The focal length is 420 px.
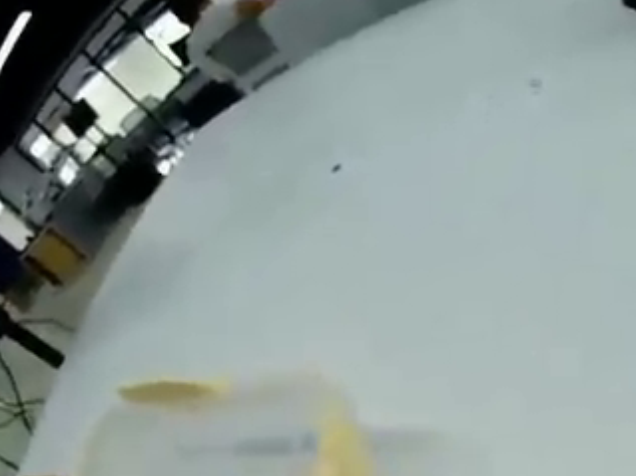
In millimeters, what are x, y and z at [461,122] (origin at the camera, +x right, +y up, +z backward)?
(125, 107, -352)

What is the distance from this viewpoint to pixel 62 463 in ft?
1.17

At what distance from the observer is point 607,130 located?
0.25m

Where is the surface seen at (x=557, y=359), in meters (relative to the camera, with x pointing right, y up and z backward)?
(0.110, -0.049, -0.165)

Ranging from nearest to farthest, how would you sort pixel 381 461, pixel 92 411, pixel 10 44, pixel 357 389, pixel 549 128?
pixel 381 461 → pixel 357 389 → pixel 549 128 → pixel 92 411 → pixel 10 44

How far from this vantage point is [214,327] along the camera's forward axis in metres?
0.35

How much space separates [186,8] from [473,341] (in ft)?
7.75

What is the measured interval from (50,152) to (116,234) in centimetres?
200.0

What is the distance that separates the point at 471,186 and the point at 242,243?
237 millimetres

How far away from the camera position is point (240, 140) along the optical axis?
2.418ft

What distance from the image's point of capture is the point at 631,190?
20.2 centimetres

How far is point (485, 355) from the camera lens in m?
0.19

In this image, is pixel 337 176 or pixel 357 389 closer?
pixel 357 389

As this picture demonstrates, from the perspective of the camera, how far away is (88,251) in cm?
429.0

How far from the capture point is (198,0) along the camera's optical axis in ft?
6.48

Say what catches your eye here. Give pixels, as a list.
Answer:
- container (214, 473)

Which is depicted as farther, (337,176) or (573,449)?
(337,176)

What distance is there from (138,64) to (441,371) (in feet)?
19.37
